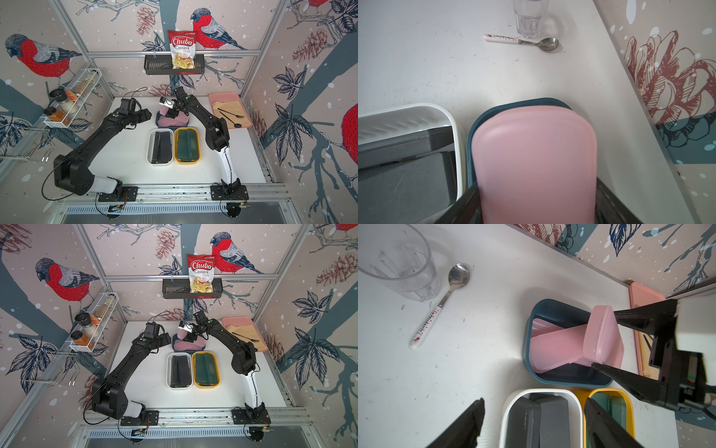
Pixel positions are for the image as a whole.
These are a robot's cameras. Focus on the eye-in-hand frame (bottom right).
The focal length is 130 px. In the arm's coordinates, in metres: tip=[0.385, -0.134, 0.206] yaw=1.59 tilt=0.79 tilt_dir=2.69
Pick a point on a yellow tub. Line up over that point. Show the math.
Yellow tub: at (607, 390)
Where the gripper would land: (497, 377)
Gap right in the picture ≈ 0.246 m
Gap up in the picture ≈ -0.032 m
Picture right, in the arm's axes = (cos(yaw), sin(yaw)) = (cos(1.59), sin(1.59)) = (-0.019, 1.000)
Picture up, in the arm's axes = (-sin(yaw), cos(yaw)) = (-1.000, -0.019)
Move = gap right × picture right + gap up × picture up = 0.246 × (-0.019, 1.000) + (-0.032) × (-1.000, -0.019) = (0.027, 0.247) m
New position = tip + move = (0.385, -0.134) + (0.027, 0.247) = (0.412, 0.113) m
Distance to move = √(0.027² + 0.247²) = 0.248 m
Already lined up (within 0.02 m)? 0.248 ≥ 0.02, so no
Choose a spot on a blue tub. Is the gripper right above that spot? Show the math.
Blue tub: at (559, 311)
Where the gripper would land: (497, 377)
Gap right in the picture ≈ 0.135 m
Gap up in the picture ≈ 0.145 m
Picture right, in the arm's axes = (cos(yaw), sin(yaw)) = (cos(1.59), sin(1.59)) = (-0.019, 1.000)
Picture up, in the arm's axes = (-sin(yaw), cos(yaw)) = (-1.000, -0.019)
Move = gap right × picture right + gap up × picture up = 0.135 × (-0.019, 1.000) + 0.145 × (-1.000, -0.019) = (-0.148, 0.132) m
New position = tip + move = (0.385, -0.134) + (-0.148, 0.132) = (0.237, -0.002) m
Distance to move = √((-0.148)² + 0.132²) = 0.198 m
Lined up (within 0.02 m)? 0.198 ≥ 0.02, so no
